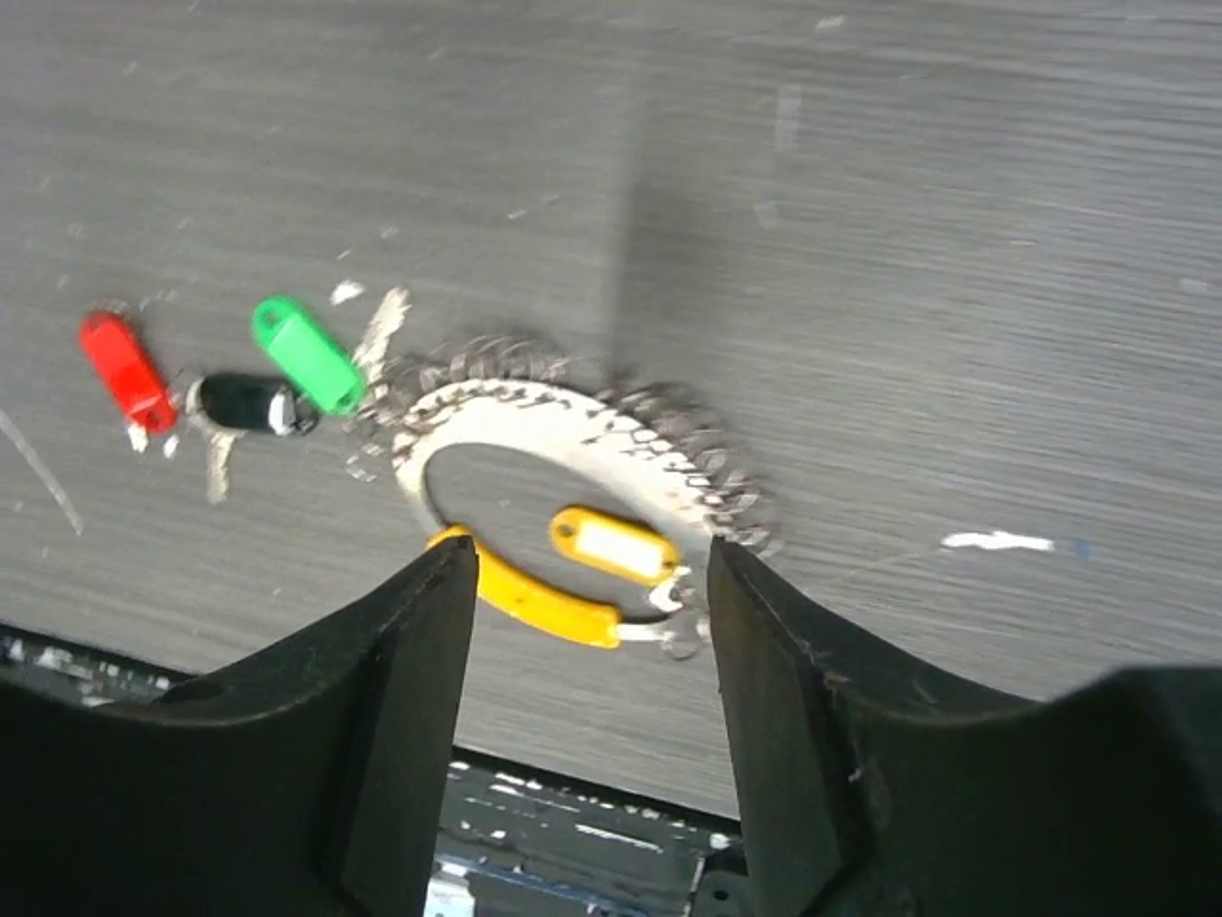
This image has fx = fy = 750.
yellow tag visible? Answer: yes
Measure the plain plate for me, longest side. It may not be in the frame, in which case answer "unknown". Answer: unknown
